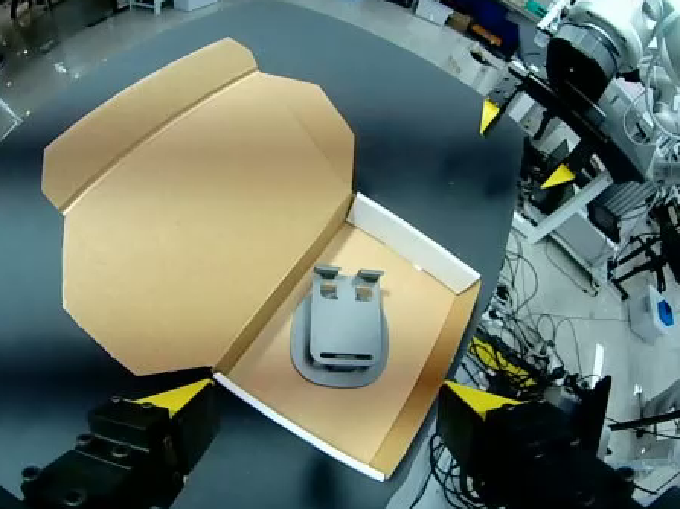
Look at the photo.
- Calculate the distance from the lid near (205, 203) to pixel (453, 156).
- about 0.346 m
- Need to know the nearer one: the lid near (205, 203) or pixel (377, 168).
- the lid near (205, 203)
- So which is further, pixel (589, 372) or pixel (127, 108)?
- pixel (589, 372)
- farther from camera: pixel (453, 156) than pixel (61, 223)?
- yes
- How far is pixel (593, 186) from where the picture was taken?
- about 1.078 m
